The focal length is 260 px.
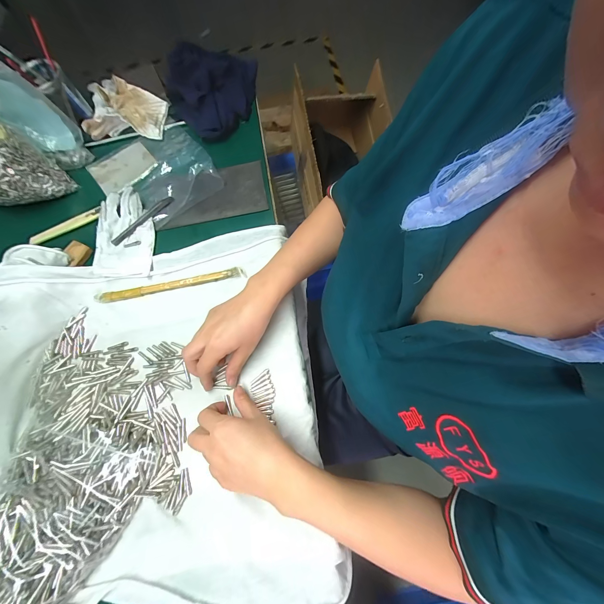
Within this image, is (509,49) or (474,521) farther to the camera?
(474,521)

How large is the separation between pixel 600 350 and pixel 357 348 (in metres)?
0.165

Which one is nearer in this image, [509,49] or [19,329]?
[509,49]

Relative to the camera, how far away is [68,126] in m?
0.471

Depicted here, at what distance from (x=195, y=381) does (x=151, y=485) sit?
124mm

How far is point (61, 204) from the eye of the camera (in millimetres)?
492

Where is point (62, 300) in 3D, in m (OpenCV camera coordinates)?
(-0.357, -0.002, 0.381)

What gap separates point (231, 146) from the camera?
49.8 centimetres

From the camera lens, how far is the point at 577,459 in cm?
14.1

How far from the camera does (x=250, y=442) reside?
253 mm

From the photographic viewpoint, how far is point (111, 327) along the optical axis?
1.262 feet

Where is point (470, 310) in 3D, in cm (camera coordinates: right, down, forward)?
(11.4, 0.6, 17.3)

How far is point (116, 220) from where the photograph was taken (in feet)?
1.440

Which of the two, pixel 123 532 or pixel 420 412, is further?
pixel 123 532

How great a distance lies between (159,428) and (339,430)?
10.42 inches

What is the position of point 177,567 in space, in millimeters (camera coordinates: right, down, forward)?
(-138, 293, 282)

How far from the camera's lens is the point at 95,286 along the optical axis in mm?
403

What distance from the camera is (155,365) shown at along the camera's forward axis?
361 millimetres

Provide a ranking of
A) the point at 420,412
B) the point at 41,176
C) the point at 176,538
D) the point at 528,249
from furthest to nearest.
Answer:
the point at 41,176 → the point at 176,538 → the point at 420,412 → the point at 528,249

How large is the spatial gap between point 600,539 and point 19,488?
509 mm

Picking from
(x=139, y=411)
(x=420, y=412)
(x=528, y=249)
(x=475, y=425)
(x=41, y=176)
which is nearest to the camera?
(x=528, y=249)

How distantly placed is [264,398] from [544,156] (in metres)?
0.338

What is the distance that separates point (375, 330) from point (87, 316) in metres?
0.424
